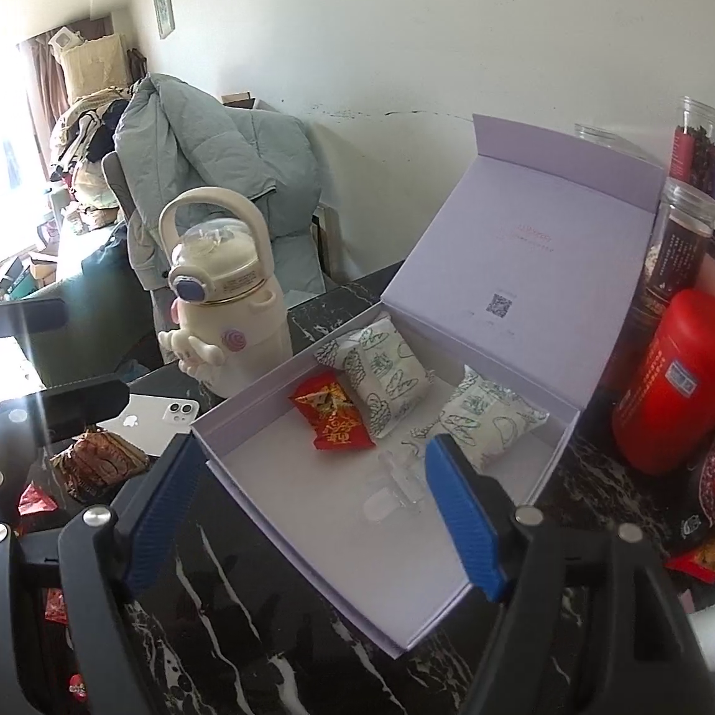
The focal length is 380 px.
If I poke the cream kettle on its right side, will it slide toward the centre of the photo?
No

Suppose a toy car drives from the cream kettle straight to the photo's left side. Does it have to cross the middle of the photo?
No

